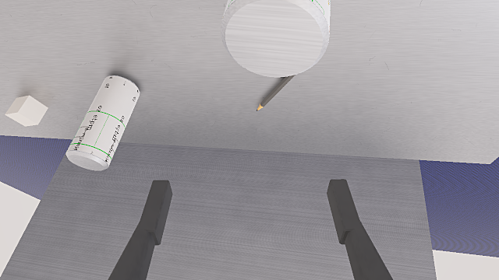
[request] gap between jaw tips and the can located at column 104, row 124? Report lengths in meters. Digits only.
[reply] 0.325
[request] I want to know how far the pencil is from the camera. Report lengths in meters. Digits only.
[reply] 0.401
[request] Looking at the image, is the pencil situated on the gripper's left or right?
[reply] right
[request] Robot, is point column 228, row 122 under 0.9 meters from your finger tips?
[reply] yes
